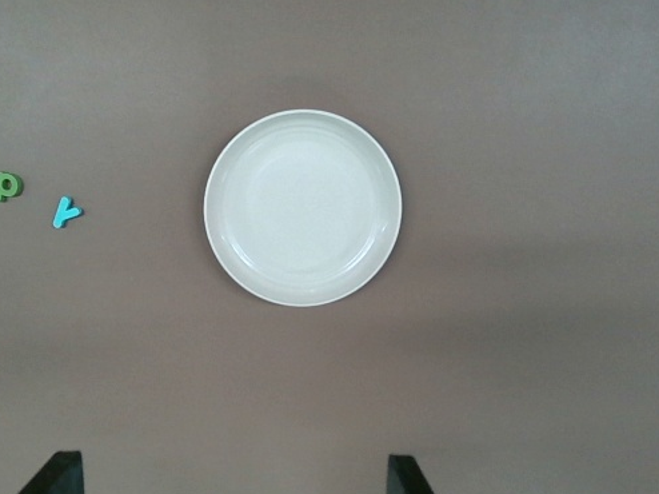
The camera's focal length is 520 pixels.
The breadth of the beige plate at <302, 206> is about 20.0 centimeters.
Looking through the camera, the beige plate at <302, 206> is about 53.8 centimeters away.
